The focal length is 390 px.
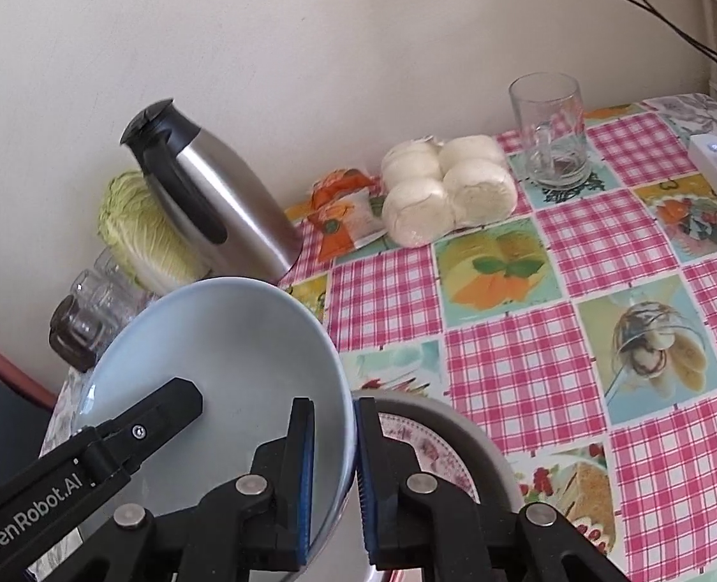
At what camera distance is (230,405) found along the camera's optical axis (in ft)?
0.46

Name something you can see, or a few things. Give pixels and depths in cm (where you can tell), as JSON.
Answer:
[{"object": "floral-patterned plate", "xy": [425, 444], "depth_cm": 24.5}, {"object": "empty glass mug", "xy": [552, 138]}, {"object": "metal basin", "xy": [482, 444], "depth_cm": 21.9}]

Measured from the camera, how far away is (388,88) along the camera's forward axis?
0.50 metres

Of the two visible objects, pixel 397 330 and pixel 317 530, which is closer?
pixel 317 530

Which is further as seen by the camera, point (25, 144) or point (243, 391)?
point (25, 144)

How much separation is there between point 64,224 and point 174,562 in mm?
859

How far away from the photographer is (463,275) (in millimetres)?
380

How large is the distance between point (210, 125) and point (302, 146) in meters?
0.15

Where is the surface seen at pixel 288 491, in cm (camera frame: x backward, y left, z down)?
(-7.4, 1.4, 4.2)

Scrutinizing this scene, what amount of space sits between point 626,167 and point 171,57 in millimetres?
618

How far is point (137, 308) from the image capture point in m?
0.60

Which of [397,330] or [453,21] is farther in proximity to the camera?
[453,21]

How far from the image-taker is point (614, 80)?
44.3 cm

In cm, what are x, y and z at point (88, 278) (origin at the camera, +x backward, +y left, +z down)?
(-65.3, 54.2, -3.1)

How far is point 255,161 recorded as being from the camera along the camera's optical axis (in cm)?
58.6

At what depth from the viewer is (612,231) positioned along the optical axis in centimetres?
32.7

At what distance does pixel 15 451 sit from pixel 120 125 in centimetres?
131.8

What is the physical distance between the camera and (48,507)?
2.15 inches
